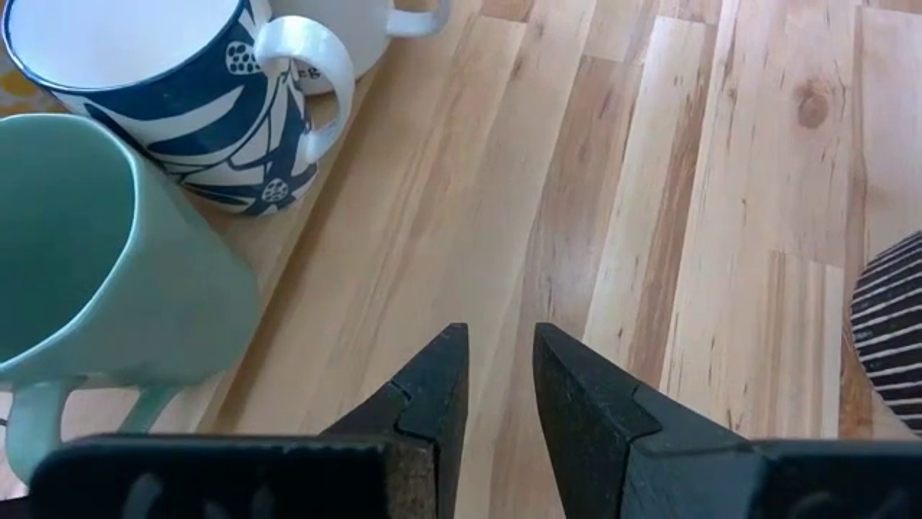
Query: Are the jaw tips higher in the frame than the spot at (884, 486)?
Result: yes
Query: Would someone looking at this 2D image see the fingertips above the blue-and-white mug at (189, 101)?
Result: no
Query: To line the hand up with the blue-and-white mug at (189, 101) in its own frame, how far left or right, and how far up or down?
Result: left 10.4 cm, up 5.4 cm
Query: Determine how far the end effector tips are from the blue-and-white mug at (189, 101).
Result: 13.6 cm
